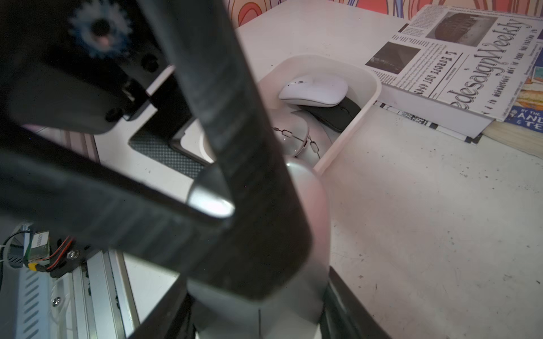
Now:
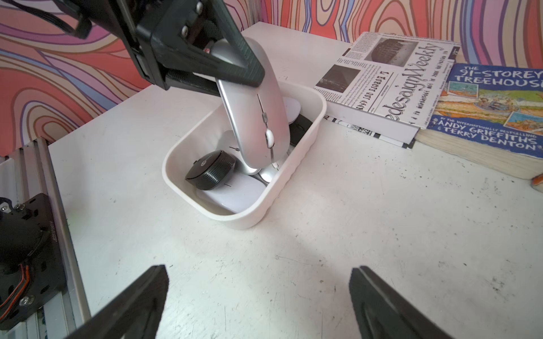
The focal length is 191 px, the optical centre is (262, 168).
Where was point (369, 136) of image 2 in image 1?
[424, 125]
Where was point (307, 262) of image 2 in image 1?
[346, 254]
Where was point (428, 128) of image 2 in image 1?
[506, 121]
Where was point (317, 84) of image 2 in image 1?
[367, 63]
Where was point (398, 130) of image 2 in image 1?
[464, 121]
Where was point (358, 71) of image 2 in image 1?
[417, 50]
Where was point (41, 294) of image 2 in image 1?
[84, 250]
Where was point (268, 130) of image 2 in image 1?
moved
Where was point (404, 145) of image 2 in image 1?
[467, 139]
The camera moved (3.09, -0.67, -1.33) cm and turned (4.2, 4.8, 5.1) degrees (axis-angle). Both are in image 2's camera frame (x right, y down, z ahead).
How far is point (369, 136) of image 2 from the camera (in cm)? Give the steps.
In image 1: (424, 125)
Lens distortion: small
Without the rotation = (424, 125) rotated by (-4.2, -4.8, -5.1) degrees = (393, 129)
Disparity in x = 393 − 369 = 24 px
Pixels from centre = 393 − 262 = 131 px
Depth = (focal length × move right − pixels from centre × move ahead) ÷ disparity = (191 × 3.09 − 131 × (-1.33)) ÷ 24 = (590.19 − (-174.23)) ÷ 24 = 764.42 ÷ 24 = 31.9 cm
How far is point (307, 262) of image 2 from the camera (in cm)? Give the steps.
In image 1: (346, 254)
Lens distortion: small, but non-square pixels can throw off triangulation
Estimated depth ≈ 22.9 cm
